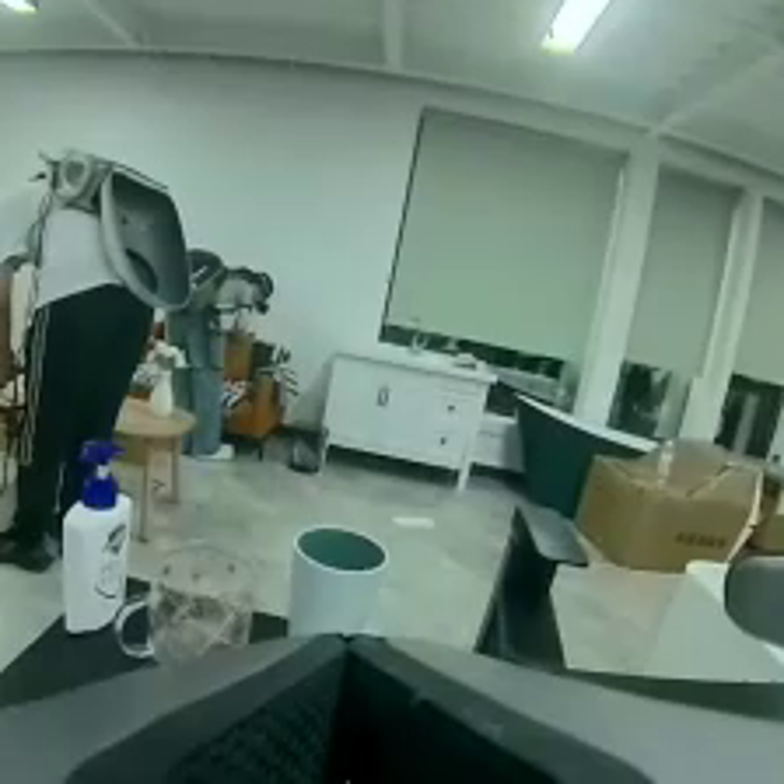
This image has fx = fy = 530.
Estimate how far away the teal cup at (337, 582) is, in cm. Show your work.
True size ≈ 7.2 cm
Opposite edges: (290, 578), (381, 587)
Size in pixels = √((381 - 290)² + (587 - 578)²) = 91 px
Depth = focal length · true size / size in pixels = 530 · 7.2 / 91 = 41.9 cm
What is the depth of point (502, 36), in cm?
288.2
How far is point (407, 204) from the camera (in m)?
3.67
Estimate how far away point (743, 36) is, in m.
2.07
